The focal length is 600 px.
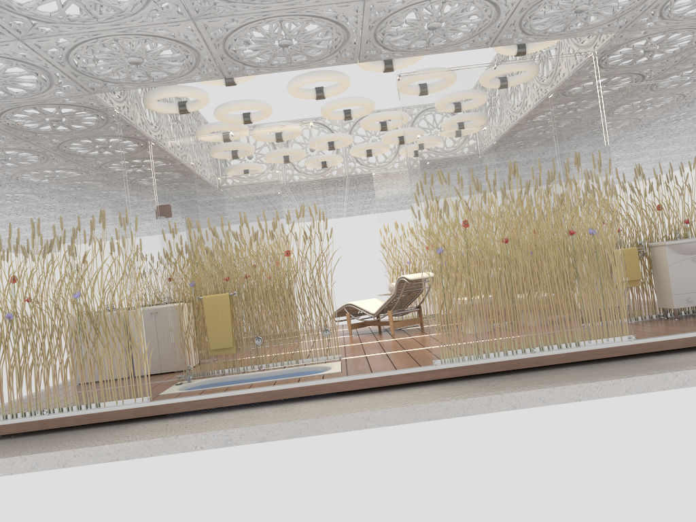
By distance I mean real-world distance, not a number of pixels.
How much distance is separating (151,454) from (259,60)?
3.32 metres

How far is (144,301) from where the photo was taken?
7727mm

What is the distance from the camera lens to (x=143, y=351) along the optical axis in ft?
17.2

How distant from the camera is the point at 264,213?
655 cm

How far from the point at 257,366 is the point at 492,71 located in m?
3.79

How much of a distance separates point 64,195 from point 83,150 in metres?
0.43

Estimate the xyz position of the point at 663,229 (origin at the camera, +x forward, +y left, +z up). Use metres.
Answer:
(6.62, -3.46, 0.35)

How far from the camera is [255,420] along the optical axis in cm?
477

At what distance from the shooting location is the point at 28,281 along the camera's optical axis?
5.25 m

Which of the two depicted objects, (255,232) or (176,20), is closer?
(176,20)

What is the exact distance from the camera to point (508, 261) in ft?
17.5

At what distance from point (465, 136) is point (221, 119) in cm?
342

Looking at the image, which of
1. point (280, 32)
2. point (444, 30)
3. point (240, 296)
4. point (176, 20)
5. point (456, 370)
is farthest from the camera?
point (240, 296)

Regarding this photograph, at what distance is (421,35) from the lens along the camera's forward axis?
5079 mm

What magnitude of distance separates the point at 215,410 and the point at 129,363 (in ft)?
2.80

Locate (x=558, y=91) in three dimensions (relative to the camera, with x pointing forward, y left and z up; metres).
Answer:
(5.38, -1.88, 1.51)

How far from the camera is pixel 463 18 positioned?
4.79m

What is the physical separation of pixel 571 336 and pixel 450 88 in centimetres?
245

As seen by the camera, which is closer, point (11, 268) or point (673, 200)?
point (11, 268)

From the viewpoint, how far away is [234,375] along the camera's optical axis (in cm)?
624

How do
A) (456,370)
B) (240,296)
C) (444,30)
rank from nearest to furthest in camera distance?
1. (444,30)
2. (456,370)
3. (240,296)

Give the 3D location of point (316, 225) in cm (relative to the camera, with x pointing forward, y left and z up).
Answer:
(656, 34, 38)
